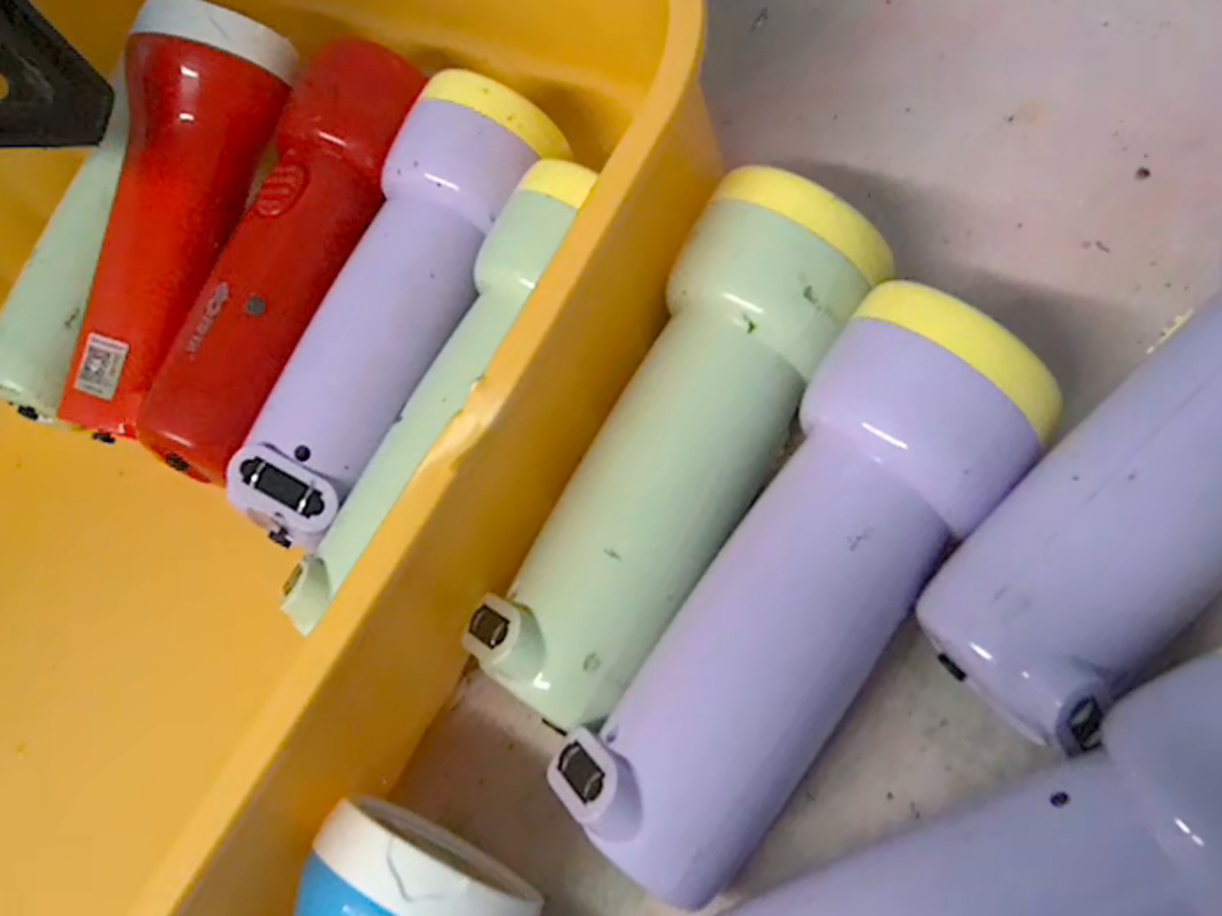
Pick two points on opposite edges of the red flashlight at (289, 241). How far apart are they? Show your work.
Actual size ≈ 12.4 cm
Edges: (182, 469), (382, 48)
Size in pixels = √((382 − 182)² + (469 − 48)²) = 466 px
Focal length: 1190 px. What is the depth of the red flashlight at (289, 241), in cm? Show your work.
Depth = focal length × actual size ÷ size in pixels = 1190 × 12.4 ÷ 466 = 31.7 cm
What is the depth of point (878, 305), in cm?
24.2
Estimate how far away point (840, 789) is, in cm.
24.6
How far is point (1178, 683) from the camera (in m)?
0.196
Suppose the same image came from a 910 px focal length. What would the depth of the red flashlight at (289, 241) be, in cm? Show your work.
Depth = focal length × actual size ÷ size in pixels = 910 × 12.4 ÷ 466 = 24.2 cm
